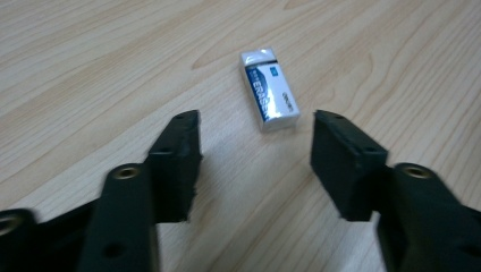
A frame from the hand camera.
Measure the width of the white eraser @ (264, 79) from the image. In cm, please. It's about 1.8 cm across.
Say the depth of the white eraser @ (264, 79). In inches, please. Estimated at 4.8 in.
